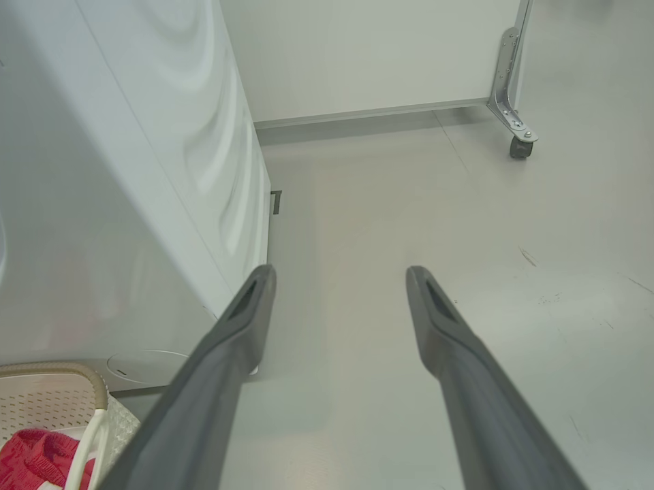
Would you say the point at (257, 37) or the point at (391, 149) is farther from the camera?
The point at (391, 149)

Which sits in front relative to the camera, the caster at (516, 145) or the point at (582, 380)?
The point at (582, 380)

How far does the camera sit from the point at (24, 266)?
Roughly 0.247m

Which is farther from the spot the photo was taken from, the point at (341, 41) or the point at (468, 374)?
The point at (341, 41)

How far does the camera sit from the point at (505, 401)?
Roughly 0.064m

